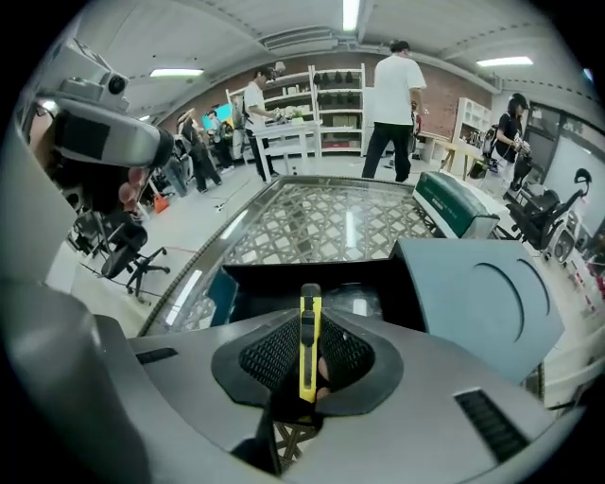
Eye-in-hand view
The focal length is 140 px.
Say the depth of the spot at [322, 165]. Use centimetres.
251.2 cm
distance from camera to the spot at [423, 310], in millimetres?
75 mm
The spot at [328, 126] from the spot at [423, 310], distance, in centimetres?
376.8 cm
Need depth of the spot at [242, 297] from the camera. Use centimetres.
16.3 cm
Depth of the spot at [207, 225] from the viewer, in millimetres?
1553 mm
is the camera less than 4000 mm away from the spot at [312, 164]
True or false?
True
